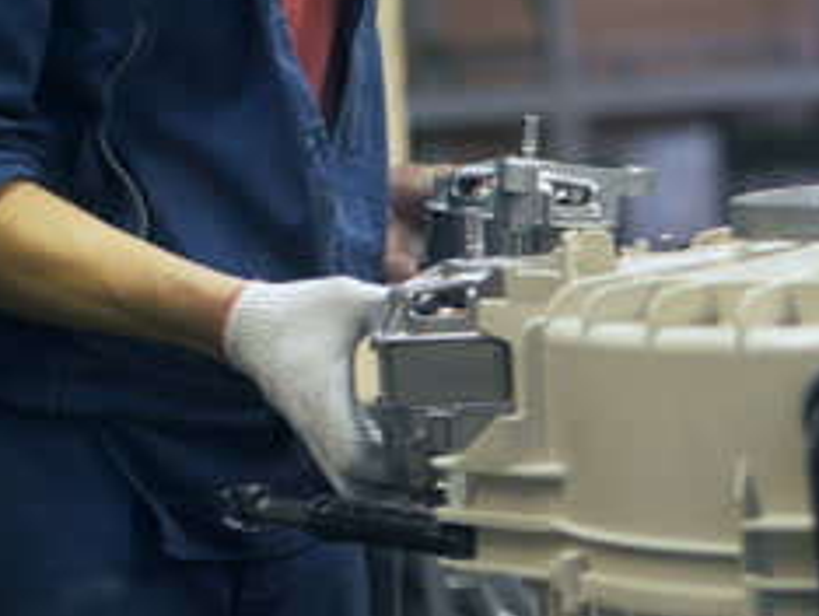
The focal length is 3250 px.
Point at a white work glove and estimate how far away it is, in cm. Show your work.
Location: (313, 369)
Endpoints: (278, 285), (365, 495)
Apparent size = √((365 - 278)² + (495 - 285)²) = 227 px
True size ≈ 14.5 cm
Depth = focal length · true size / apparent size = 3250 · 14.5 / 227 = 207.6 cm
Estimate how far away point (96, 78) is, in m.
2.238
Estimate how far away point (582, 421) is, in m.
1.834
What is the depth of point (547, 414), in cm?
186.6
